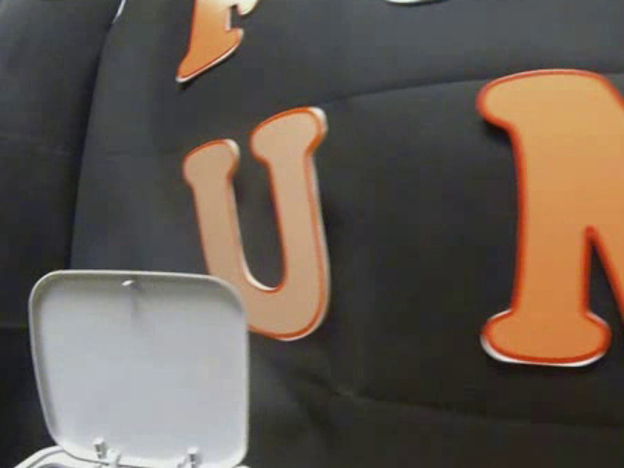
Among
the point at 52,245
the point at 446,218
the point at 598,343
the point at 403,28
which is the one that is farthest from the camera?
the point at 52,245

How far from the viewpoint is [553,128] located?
14.44 inches

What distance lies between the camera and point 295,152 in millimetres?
498

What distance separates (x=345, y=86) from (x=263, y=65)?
0.501 feet

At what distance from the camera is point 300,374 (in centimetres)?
54.1

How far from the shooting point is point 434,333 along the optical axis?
1.431 feet

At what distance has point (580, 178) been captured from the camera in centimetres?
35.1

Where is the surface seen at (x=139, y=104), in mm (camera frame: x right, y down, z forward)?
(-316, -282, 761)

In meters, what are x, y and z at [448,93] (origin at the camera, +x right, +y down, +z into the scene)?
(0.142, -0.172, 0.438)

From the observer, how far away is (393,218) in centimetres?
46.5

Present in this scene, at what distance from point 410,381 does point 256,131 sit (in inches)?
15.37

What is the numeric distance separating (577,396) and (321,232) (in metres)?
0.34

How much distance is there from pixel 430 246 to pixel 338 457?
0.34 metres

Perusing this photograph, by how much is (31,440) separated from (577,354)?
89.7 cm

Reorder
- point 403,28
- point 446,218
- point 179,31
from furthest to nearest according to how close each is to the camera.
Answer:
1. point 179,31
2. point 403,28
3. point 446,218

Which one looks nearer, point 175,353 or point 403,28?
point 175,353

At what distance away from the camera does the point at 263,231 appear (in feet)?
1.85

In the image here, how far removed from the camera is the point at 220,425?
1.120ft

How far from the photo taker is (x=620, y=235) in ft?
1.08

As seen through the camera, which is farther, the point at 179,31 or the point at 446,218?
the point at 179,31

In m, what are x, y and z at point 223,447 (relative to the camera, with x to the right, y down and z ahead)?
(-0.078, 0.208, 0.339)

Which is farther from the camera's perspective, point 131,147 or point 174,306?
point 131,147

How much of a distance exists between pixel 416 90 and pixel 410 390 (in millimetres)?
375
